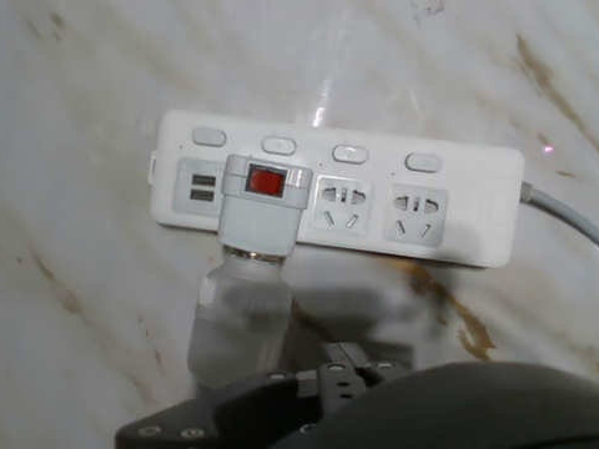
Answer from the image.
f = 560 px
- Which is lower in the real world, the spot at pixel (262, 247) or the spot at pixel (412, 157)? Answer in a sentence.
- The spot at pixel (412, 157) is lower.
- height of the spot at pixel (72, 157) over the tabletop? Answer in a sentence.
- Its height is 0.000 meters.
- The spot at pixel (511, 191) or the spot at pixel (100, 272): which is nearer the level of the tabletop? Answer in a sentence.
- The spot at pixel (100, 272) is lower.
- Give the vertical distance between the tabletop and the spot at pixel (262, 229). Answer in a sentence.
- It's 0.092 meters up.
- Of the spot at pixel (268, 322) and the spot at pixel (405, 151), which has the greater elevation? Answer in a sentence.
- The spot at pixel (268, 322) is higher.
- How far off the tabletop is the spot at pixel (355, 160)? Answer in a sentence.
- Its height is 0.033 meters.
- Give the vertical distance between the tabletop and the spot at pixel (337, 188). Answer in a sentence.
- Its height is 0.032 meters.
